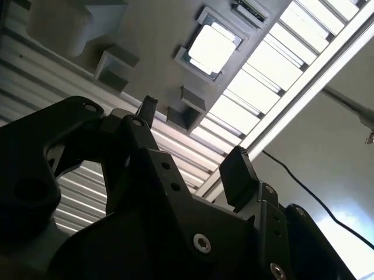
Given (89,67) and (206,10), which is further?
(89,67)

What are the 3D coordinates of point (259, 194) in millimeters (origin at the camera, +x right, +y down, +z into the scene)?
(35, 26, 112)

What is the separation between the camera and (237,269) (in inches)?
2.66

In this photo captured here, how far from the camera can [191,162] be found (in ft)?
1.19

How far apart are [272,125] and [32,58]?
0.32 meters

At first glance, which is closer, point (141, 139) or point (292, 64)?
point (141, 139)

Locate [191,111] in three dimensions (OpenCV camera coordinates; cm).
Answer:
(0.6, -3.6, 29.7)

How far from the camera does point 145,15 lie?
248 millimetres

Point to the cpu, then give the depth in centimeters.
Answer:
(212, 48), 25.3 centimeters

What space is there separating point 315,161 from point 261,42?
0.71 meters

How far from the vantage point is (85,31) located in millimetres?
137

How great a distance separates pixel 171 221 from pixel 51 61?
0.961 ft

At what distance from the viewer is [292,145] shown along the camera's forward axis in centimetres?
79.1

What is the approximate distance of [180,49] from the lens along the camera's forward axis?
0.26 meters

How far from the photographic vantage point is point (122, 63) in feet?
0.78

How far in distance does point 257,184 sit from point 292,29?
0.730ft

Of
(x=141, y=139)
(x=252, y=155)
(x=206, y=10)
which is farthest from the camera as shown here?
(x=252, y=155)

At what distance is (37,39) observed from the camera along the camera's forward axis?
0.13m
